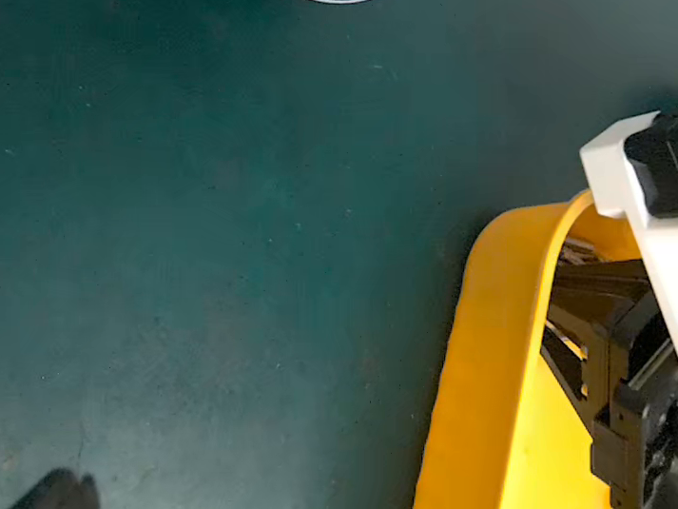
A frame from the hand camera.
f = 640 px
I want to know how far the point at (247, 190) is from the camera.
about 25.6 centimetres

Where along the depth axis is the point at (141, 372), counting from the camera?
about 24.0 centimetres

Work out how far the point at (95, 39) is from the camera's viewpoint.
about 22.3 centimetres

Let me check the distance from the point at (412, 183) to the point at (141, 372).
about 13.8 centimetres

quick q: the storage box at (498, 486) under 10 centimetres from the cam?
no

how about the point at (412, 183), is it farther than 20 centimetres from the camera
yes

